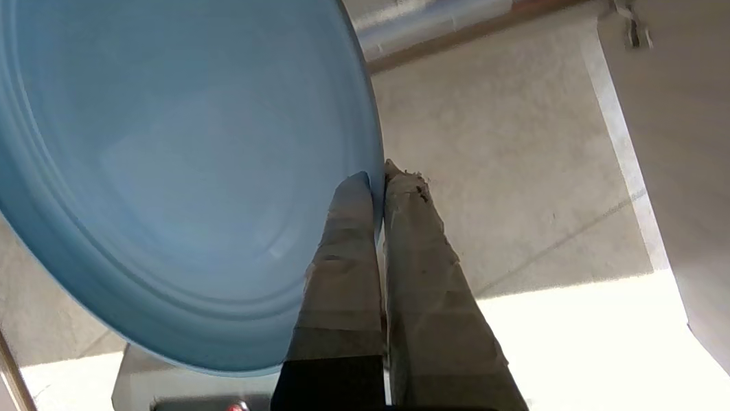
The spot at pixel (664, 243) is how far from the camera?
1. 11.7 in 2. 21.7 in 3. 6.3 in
2
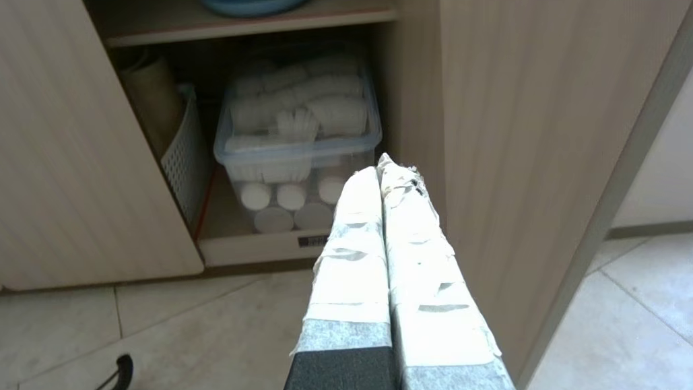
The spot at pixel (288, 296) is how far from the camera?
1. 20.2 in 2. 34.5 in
2
